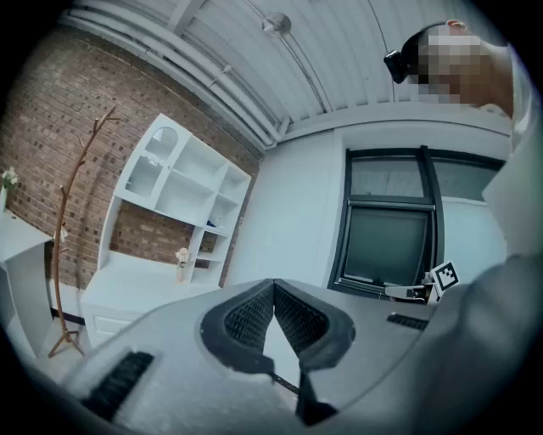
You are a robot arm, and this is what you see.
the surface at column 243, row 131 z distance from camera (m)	1.50
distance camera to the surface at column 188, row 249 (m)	1.06
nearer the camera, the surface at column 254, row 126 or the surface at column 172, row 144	surface at column 172, row 144
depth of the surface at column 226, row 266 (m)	1.52
